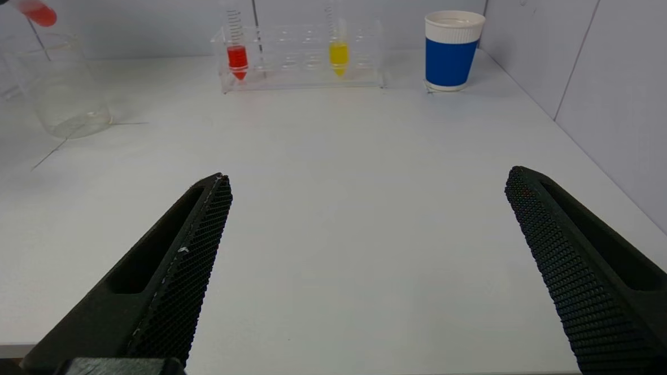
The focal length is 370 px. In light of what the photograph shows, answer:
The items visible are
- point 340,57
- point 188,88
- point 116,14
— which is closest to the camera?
point 340,57

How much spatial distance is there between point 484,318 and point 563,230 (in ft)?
0.55

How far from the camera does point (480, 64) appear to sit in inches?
23.46

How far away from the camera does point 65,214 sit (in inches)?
13.28

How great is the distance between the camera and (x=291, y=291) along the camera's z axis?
0.849 feet

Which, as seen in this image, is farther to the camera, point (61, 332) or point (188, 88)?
point (188, 88)

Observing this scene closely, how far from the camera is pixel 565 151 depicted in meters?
0.39

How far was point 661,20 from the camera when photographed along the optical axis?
0.945 ft

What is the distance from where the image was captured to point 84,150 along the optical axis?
42.8 centimetres

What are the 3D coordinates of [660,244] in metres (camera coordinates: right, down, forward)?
(0.254, 0.044, 0.277)

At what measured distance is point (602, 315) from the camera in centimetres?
7.4

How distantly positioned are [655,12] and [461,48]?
0.679 ft

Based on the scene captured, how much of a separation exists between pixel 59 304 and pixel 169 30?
21.82 inches

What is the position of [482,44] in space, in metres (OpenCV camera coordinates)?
(0.266, -0.255, 0.655)

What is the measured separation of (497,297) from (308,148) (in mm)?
247

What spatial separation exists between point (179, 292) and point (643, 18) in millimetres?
403

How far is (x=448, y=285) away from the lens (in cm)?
25.6

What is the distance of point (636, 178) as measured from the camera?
0.31 m

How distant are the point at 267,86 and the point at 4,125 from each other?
34.5cm

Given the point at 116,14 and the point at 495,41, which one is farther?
the point at 116,14

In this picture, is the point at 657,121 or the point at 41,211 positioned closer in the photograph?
the point at 657,121

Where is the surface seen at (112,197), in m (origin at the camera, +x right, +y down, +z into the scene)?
(-0.212, 0.010, 0.355)

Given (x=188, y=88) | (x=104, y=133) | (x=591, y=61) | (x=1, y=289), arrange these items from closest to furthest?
(x=1, y=289)
(x=591, y=61)
(x=104, y=133)
(x=188, y=88)
